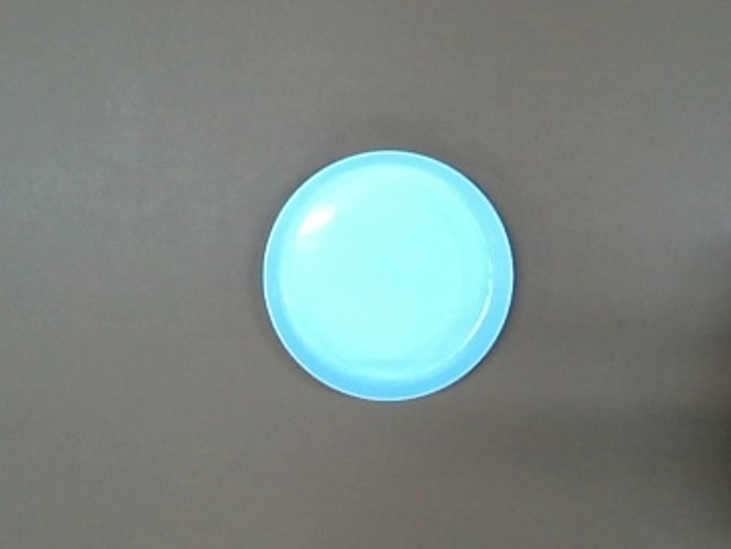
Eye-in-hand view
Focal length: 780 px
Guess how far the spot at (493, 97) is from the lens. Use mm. 589 mm
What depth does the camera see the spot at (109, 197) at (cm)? 60.2 cm
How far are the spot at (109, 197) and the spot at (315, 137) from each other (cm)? 16.4 cm
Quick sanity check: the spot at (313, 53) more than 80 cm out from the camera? No
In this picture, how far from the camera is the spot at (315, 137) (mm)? 595 mm
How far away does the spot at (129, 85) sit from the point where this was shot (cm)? 59.9 cm
